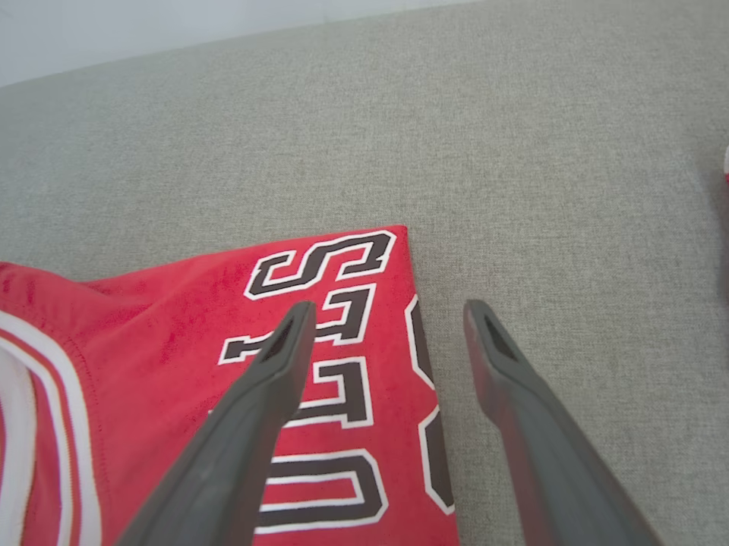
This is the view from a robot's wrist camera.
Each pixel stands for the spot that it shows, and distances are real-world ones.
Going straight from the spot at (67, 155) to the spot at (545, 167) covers 34.6 cm.
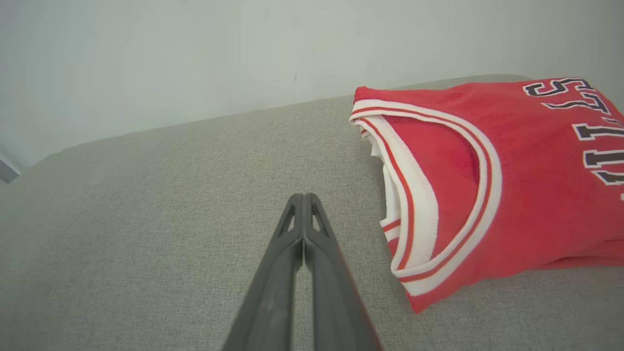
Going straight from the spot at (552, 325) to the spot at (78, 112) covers 97.8 cm.
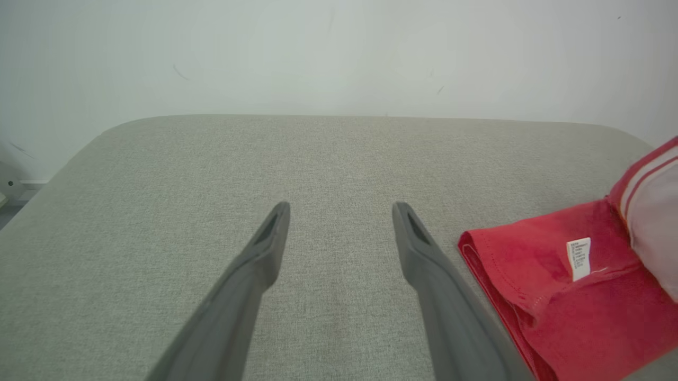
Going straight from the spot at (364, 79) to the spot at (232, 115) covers 29.3 cm.
